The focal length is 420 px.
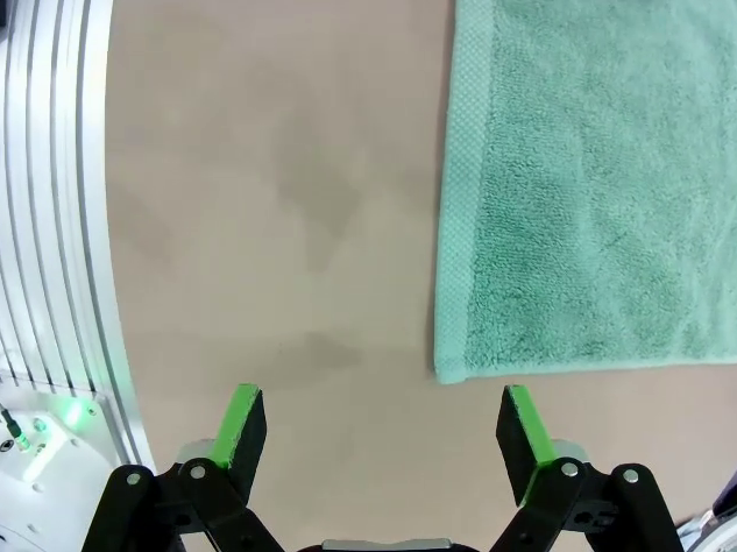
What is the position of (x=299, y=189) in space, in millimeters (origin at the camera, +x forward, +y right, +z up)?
(172, -29, 36)

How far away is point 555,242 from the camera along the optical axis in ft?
0.619

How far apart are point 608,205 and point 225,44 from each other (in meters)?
0.191

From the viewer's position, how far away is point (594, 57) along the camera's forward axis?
158 mm

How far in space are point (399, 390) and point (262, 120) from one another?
0.479ft

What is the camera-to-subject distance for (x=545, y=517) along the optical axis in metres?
0.074

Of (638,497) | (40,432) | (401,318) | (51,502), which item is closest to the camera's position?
(638,497)

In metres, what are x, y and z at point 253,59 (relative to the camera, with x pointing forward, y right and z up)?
(0.151, -0.046, 0.087)

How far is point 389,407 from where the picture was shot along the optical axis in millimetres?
216

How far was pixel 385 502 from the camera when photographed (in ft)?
0.808

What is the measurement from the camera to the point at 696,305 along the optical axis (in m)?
0.213

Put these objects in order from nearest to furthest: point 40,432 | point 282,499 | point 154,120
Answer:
1. point 154,120
2. point 282,499
3. point 40,432

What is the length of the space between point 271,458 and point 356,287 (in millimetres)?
118

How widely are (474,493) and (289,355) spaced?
161 mm

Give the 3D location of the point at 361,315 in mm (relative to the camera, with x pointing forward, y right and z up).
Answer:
(195, -3, -18)

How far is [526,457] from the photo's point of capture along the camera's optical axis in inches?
3.93

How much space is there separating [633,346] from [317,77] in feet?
0.745

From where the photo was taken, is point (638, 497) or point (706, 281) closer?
point (638, 497)

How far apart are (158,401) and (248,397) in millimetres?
121

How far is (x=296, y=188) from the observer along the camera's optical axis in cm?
17.1

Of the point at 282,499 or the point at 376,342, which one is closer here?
the point at 376,342

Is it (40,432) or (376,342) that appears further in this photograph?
(40,432)

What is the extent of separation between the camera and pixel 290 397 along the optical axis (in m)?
0.209
